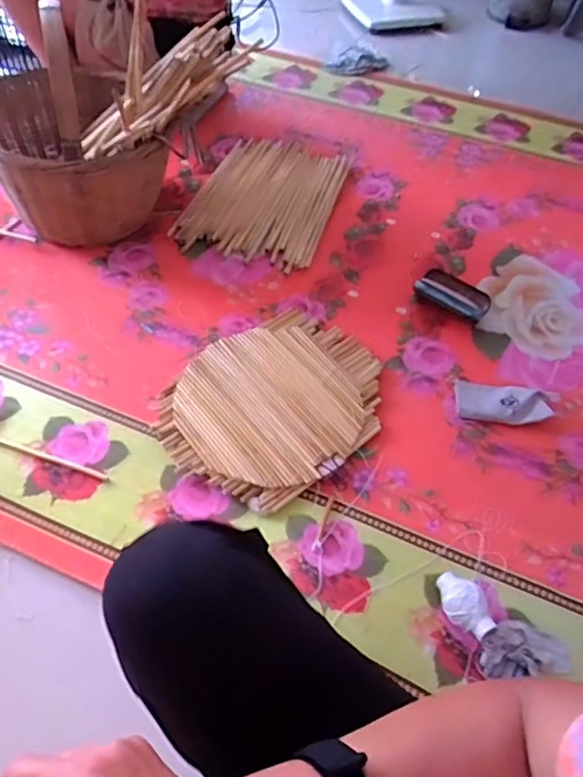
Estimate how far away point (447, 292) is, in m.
1.224
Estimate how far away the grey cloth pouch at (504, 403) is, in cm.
110.1
